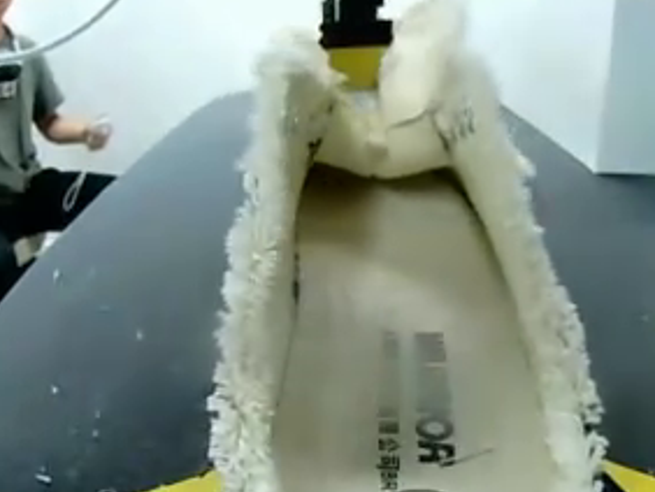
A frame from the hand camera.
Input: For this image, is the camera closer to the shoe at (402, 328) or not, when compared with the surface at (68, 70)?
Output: yes
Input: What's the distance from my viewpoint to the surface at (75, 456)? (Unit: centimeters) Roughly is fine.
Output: I'd say 14 cm.
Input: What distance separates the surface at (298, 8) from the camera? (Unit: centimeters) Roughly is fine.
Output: About 138 cm.
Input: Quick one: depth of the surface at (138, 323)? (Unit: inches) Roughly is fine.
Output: The surface at (138, 323) sits about 8 in away.
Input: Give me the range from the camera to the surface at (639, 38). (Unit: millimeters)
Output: The camera is 264 mm from the surface at (639, 38).
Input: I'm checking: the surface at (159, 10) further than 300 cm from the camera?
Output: no
